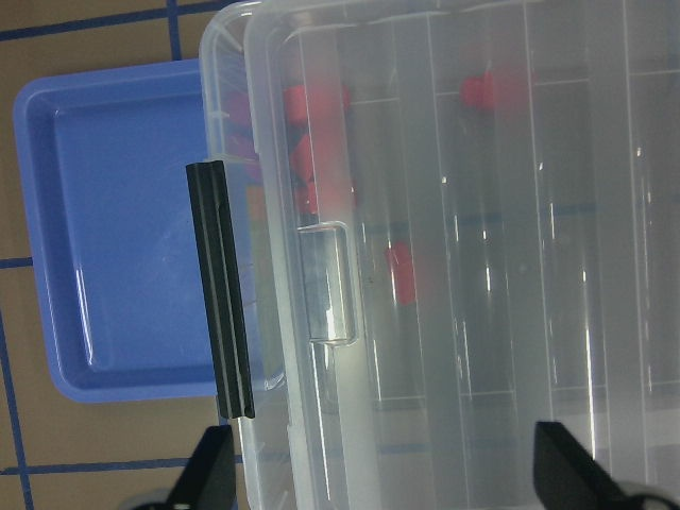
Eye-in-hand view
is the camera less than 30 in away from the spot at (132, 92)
Yep

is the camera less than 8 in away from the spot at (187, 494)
Yep

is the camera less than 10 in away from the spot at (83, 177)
Nope

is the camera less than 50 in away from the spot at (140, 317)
Yep

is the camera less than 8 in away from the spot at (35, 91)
Nope

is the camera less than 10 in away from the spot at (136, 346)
Nope

